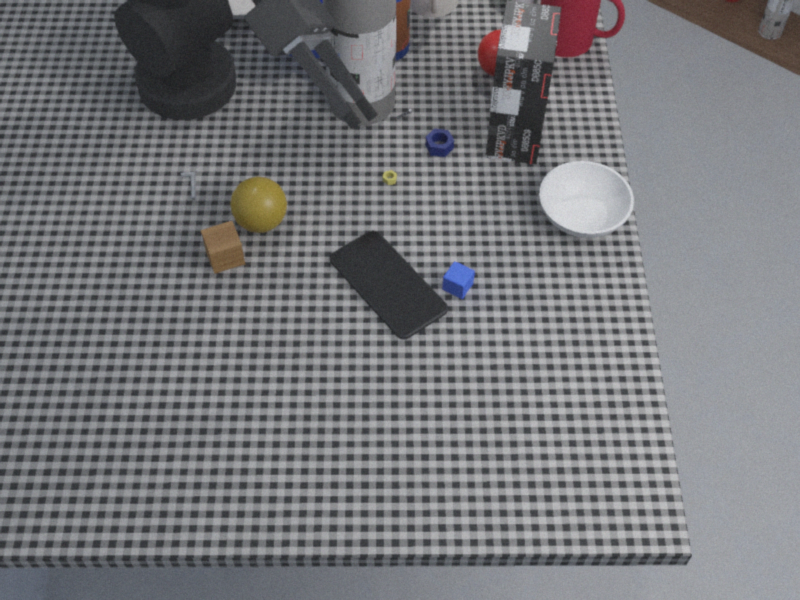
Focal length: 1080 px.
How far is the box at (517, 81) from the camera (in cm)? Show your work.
Physical size ≈ 6.5 cm
Endpoints: (494, 78), (549, 86)
Size in pixels = √((549 - 494)² + (86 - 78)²) = 56 px
Depth = focal length · physical size / size in pixels = 1080 · 6.5 / 56 = 125.4 cm
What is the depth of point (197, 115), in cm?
140.4
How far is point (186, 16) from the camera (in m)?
1.310
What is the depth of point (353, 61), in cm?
131.8
